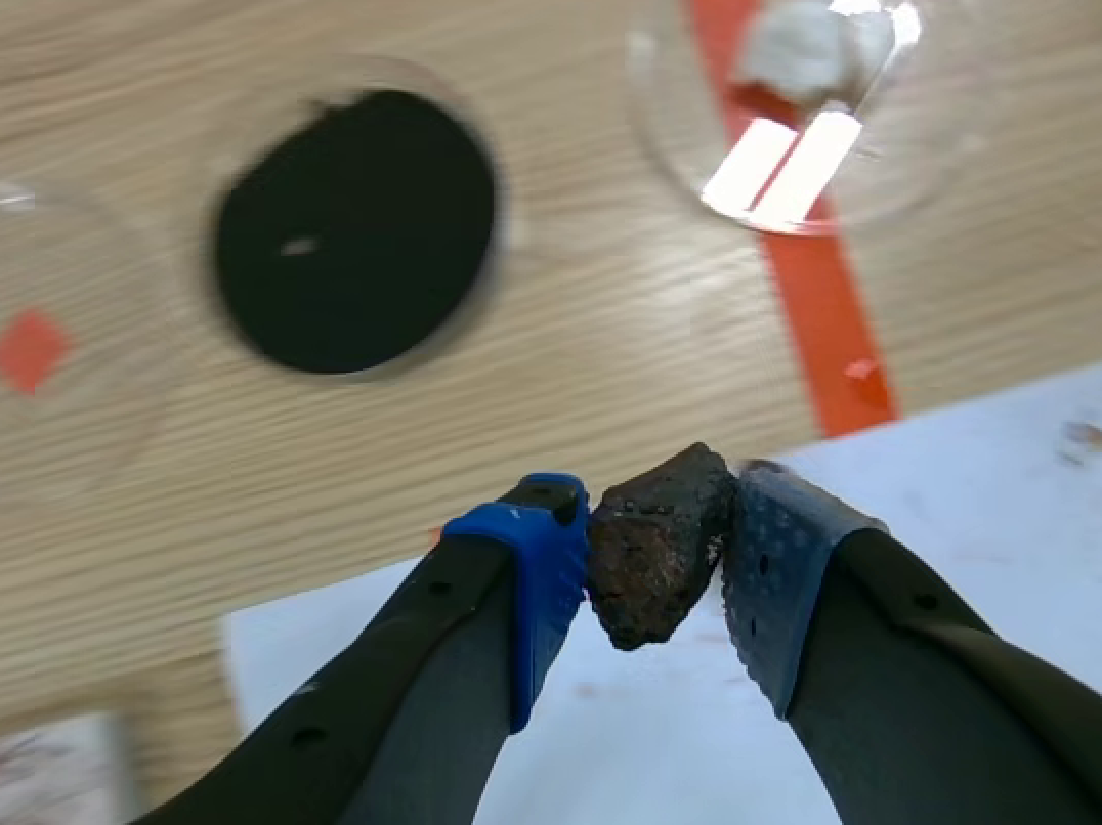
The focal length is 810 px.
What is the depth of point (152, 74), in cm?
23.2
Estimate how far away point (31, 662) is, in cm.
21.5
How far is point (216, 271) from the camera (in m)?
0.221
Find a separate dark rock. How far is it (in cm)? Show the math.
Position in the image: (656, 531)
Endpoints: (592, 516), (712, 568)
Apparent size = sqrt((712 - 592)^2 + (568 - 516)^2) = 131 px
True size: about 2.2 cm
Distance = focal length * true size / apparent size = 810 * 2.2 / 131 = 13.6 cm
